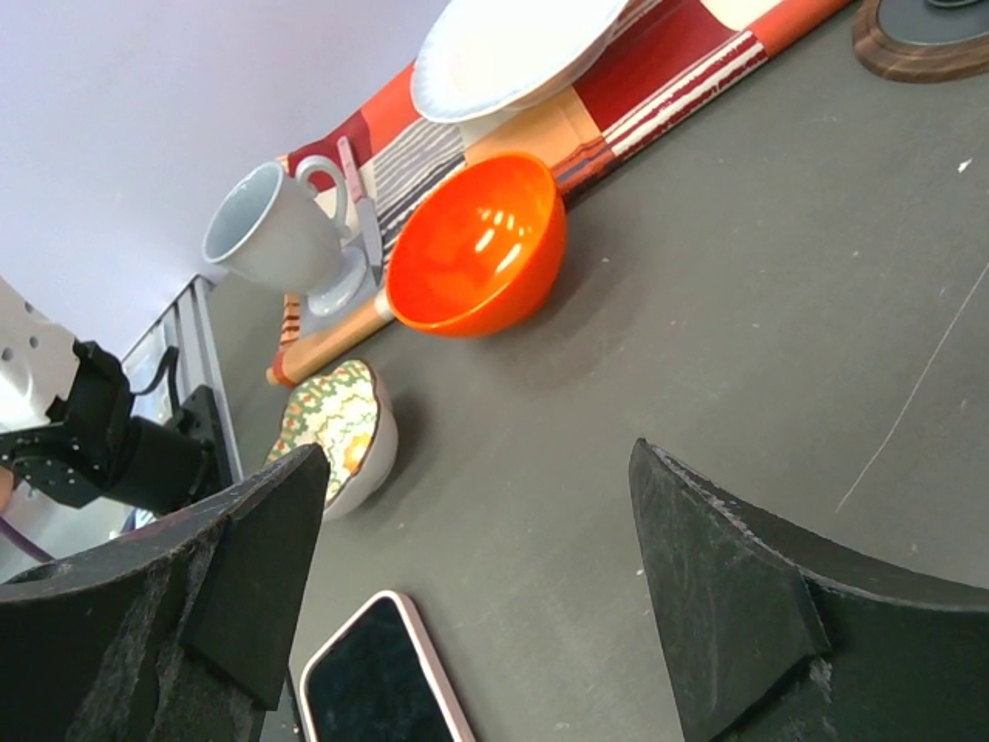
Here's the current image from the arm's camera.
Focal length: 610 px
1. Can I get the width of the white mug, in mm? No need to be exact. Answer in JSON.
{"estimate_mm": 108}
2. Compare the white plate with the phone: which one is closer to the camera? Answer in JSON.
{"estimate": "phone"}
